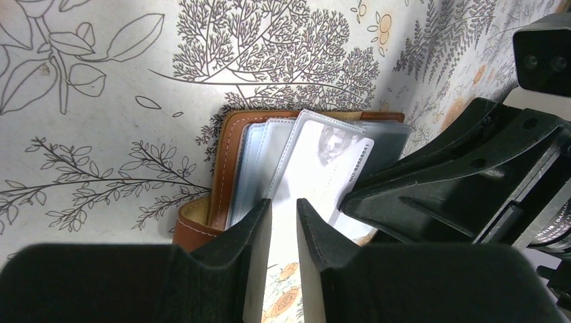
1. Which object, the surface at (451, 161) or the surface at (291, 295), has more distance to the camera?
surface at (291, 295)
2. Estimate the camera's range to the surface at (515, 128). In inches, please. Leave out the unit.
6.3
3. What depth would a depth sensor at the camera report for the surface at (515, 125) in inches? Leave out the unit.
6.4
